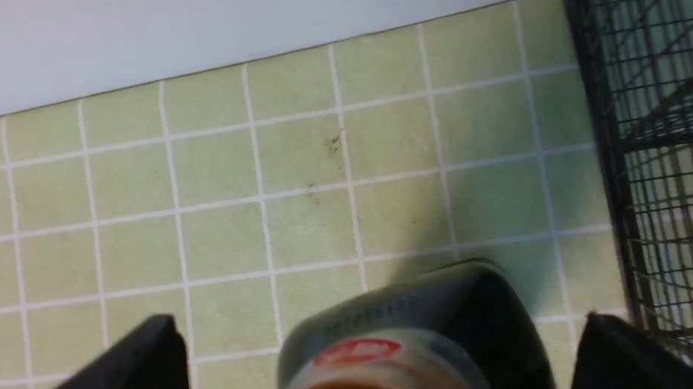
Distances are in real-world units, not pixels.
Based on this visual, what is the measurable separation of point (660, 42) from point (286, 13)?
0.578 feet

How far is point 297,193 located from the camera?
0.351 metres

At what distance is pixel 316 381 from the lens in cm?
9.7

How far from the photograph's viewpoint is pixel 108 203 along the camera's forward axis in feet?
1.231

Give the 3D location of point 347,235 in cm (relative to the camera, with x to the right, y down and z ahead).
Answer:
(0.1, 2.1, 34.3)

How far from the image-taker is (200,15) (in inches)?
11.61

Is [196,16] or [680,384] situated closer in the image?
[680,384]

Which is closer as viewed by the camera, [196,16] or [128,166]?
[196,16]

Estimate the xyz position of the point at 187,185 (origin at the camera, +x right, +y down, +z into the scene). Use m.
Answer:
(-0.085, -0.005, 0.366)

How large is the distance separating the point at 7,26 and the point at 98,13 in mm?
37

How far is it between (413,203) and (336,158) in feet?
0.154

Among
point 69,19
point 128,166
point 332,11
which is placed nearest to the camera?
point 69,19

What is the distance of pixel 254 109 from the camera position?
361 millimetres

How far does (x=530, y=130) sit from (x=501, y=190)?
0.106 feet

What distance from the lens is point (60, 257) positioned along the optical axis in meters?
0.379

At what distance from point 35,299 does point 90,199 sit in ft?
0.207

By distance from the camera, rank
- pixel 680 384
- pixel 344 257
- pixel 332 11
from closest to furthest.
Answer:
1. pixel 680 384
2. pixel 332 11
3. pixel 344 257

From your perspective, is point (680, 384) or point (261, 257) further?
point (261, 257)

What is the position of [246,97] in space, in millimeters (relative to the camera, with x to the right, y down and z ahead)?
(-53, -52, 362)

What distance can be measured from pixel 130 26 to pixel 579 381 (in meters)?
0.249

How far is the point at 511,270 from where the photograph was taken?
1.060 feet

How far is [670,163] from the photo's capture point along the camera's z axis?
30.8cm

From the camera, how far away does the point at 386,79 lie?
0.346m
